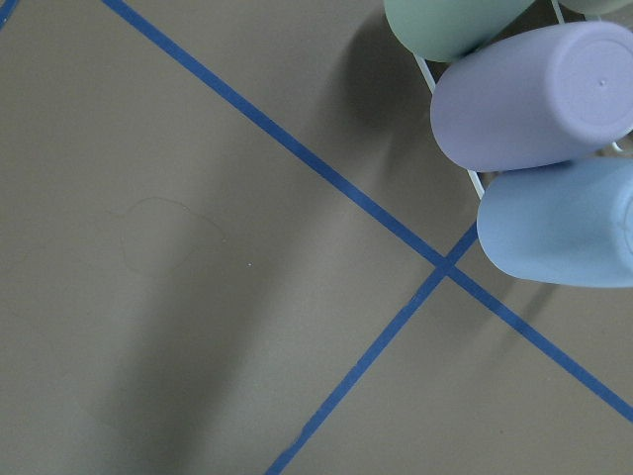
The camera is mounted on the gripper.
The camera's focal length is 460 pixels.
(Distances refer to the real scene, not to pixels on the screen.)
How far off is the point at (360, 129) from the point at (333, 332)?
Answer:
16.4 cm
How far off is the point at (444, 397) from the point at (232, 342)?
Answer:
17.8 cm
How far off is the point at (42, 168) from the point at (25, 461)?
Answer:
25.1 cm
